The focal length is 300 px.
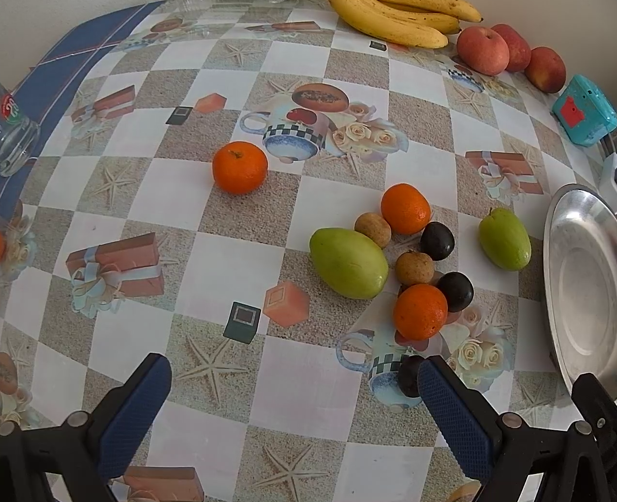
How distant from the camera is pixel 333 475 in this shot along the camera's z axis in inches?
6.08

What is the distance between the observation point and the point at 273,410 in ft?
0.553

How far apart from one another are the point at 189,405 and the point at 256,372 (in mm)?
53

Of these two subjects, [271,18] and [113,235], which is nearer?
[113,235]

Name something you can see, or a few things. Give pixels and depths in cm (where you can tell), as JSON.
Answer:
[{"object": "smaller green fruit", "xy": [506, 238], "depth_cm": 18.2}, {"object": "large green fruit", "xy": [347, 263], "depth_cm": 16.8}, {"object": "steel plate", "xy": [591, 296]}, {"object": "dark plum", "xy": [409, 380], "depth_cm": 16.6}]

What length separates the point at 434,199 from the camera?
0.738 feet

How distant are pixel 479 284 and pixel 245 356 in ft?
0.593

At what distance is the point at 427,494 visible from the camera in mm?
148

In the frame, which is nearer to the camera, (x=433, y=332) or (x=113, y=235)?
(x=433, y=332)

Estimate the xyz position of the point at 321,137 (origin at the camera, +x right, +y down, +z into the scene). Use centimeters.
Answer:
(1.1, -9.5, 23.7)

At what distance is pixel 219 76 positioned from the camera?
0.259 metres

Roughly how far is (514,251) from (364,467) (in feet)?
0.604

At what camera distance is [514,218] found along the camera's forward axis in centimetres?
18.5

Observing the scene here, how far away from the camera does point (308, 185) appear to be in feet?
0.730

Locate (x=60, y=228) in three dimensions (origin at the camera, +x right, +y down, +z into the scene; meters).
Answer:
(-0.225, -0.025, 0.201)

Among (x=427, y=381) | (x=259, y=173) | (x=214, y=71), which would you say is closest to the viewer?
(x=427, y=381)

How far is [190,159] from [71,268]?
13.8 centimetres

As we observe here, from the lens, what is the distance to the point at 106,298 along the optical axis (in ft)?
0.604
